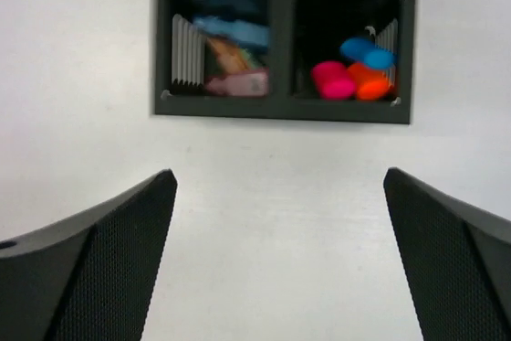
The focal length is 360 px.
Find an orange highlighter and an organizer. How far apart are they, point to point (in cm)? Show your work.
Orange highlighter: at (372, 82), depth ≈ 27.5 cm
Organizer: at (291, 23), depth ≈ 25.8 cm
Offset across the image ≈ 7.5 cm
Depth offset = 27.5 − 25.8 = 1.7 cm
Distance = √(offset across the image² + depth offset²) = √(7.5² + 1.7²) = 7.7 cm
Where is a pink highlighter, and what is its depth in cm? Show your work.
Pixel: (334, 82)
Edge pixels: (317, 89), (348, 73)
Size in the image = √((348 − 317)² + (89 − 73)²) = 35 px
Real size ≈ 2.7 cm
Distance = focal length × real size ÷ size in the image = 360 × 2.7 ÷ 35 = 27.8 cm
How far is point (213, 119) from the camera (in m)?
0.396
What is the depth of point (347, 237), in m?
0.389
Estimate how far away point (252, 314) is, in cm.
39.7
